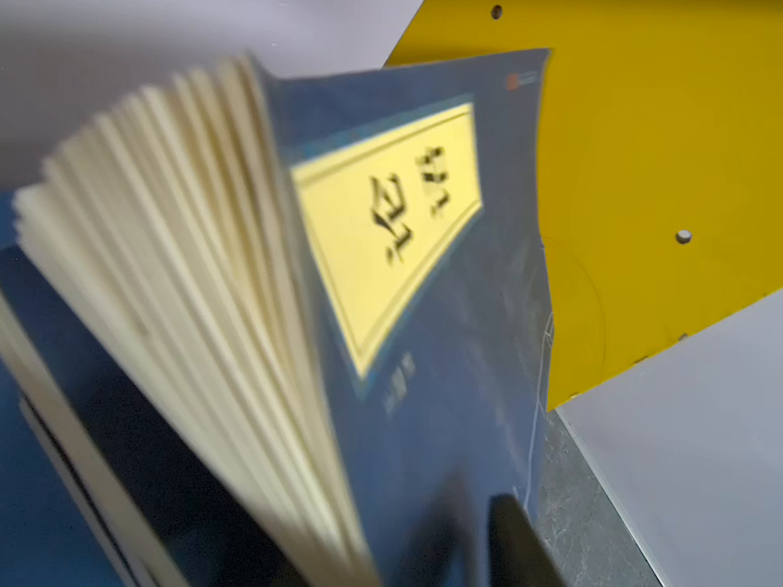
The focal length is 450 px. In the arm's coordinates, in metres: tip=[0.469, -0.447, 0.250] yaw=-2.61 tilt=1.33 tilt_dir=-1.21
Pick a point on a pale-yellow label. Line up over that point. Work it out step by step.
Pale-yellow label: pixel (388, 195)
Spot straight below the gripper: (406, 522)
Offset right in the picture ≈ -0.031 m
Offset up in the picture ≈ 0.042 m
Picture right, in the arm's axes = (cos(yaw), sin(yaw)) = (cos(-2.61), sin(-2.61)) = (-0.862, -0.507)
Picture up, in the arm's axes = (-sin(yaw), cos(yaw)) = (0.507, -0.862)
Move = offset right × picture right + offset up × picture up = -0.031 × (-0.862, -0.507) + 0.042 × (0.507, -0.862) = (0.048, -0.020) m
New position = tip + move = (0.469, -0.447) + (0.048, -0.020) = (0.517, -0.467) m
Length of the move = √(0.048² + (-0.020)²) = 0.052 m
Lined up to begin with (within 0.02 m)? 0.052 ≥ 0.02, so no
